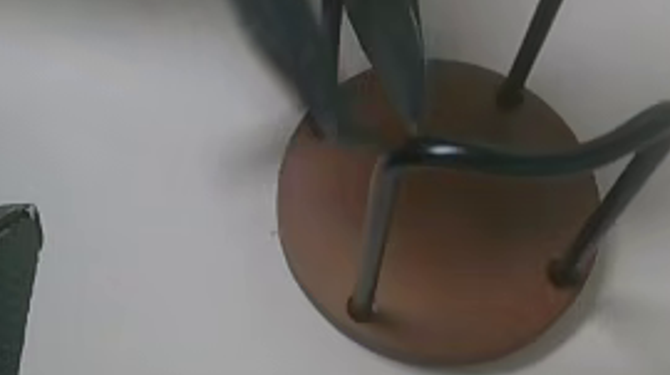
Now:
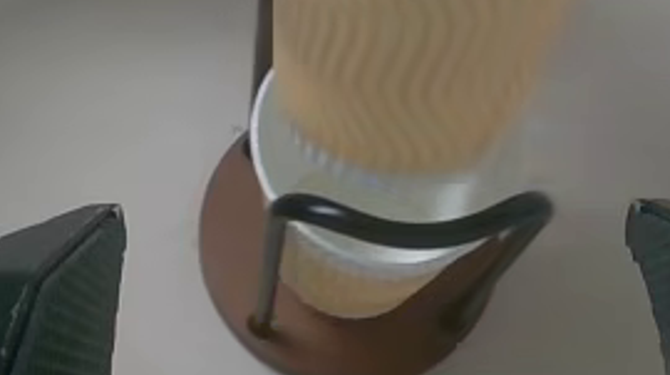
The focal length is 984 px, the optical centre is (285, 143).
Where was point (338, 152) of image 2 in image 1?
moved
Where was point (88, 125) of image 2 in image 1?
[139, 125]
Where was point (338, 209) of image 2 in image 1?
[460, 148]
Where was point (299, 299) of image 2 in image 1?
[399, 275]
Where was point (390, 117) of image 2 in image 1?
moved
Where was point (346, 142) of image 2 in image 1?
moved
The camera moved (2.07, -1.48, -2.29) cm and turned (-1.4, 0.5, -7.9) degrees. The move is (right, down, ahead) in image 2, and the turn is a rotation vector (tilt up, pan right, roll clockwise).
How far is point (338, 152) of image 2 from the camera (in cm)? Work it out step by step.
Match in image 1: it moved, so can't triangulate
Estimated depth ≈ 21.7 cm
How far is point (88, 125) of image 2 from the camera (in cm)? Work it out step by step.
Match in image 1: (139, 125)
Lens distortion: small
With the camera's turn undone = (139, 125) rotated by (1.4, -0.5, 7.9) degrees = (136, 80)
Parallax in x = 136 − 88 = 48 px
Pixels from centre = 136 − 285 = -149 px
Depth = (focal length × move right − pixels from centre × move ahead) ÷ parallax = (984 × 2.07 − (-149) × (-2.29)) ÷ 48 = (2036.88 − 341.21) ÷ 48 = 1695.67 ÷ 48 = 35.3 cm
